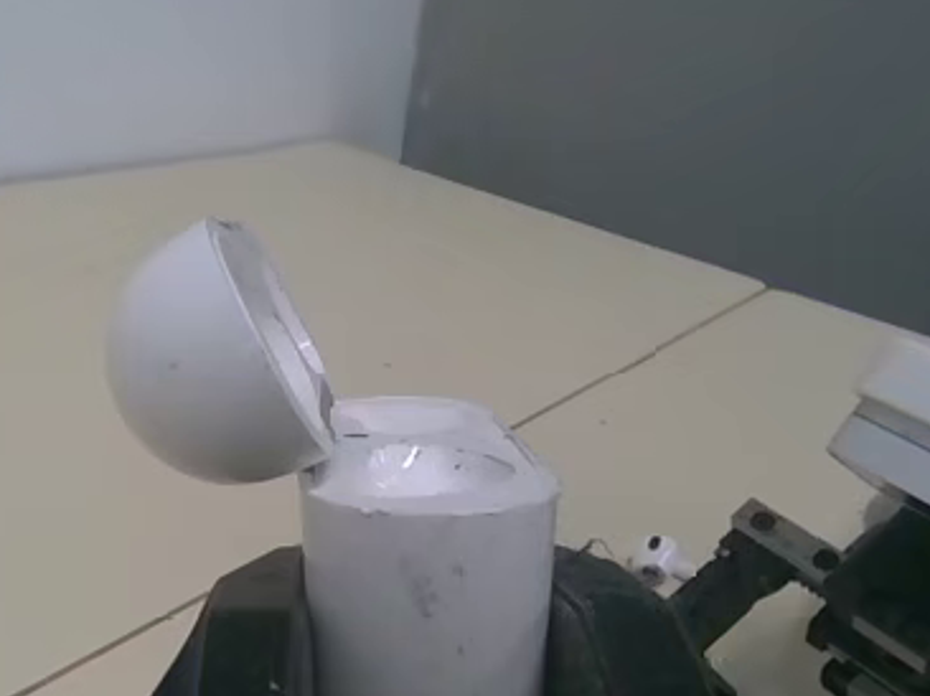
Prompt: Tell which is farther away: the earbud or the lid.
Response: The earbud.

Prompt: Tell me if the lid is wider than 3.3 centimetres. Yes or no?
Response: No.

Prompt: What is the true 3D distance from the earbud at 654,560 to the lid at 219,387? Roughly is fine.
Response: Roughly 28 centimetres.

